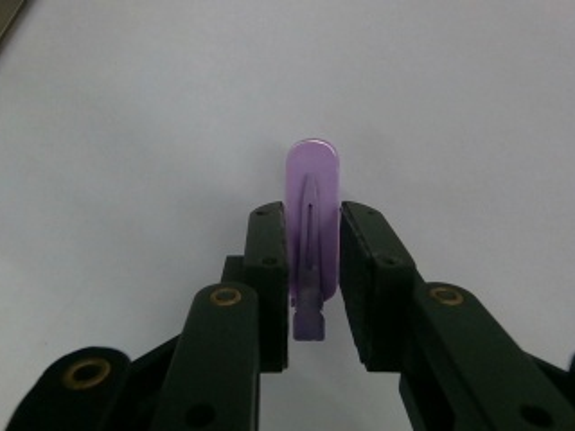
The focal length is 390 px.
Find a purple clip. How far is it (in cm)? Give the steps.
Pixel: (311, 202)
Endpoints: (312, 140), (312, 340)
Size in pixels = 340 - 140 = 200 px
Physical size: about 4.5 cm
Distance from the camera = focal length * physical size / size in pixels = 390 * 4.5 / 200 = 8.8 cm
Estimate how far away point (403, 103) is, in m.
0.130
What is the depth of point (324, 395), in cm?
13.3
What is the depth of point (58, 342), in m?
0.137
